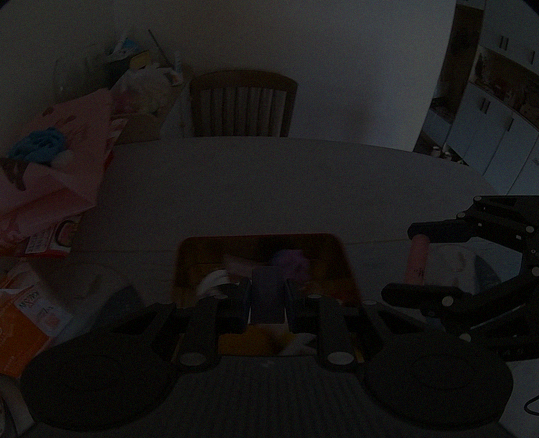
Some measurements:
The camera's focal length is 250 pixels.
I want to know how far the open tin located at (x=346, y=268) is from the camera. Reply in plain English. About 265 millimeters from the camera.
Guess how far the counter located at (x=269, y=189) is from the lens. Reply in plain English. I'd estimate 429 millimeters.
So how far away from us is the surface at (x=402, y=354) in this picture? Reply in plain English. The depth is 54 millimeters.
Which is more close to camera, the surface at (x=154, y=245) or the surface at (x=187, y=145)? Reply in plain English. It's the surface at (x=154, y=245).
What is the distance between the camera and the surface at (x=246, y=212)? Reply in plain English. Depth: 387 millimeters.
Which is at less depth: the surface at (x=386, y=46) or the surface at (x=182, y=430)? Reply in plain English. The closer one is the surface at (x=182, y=430).
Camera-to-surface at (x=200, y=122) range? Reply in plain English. The camera is 1029 millimeters from the surface at (x=200, y=122).
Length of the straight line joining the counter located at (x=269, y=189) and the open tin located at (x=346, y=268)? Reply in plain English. 214 millimeters or so.
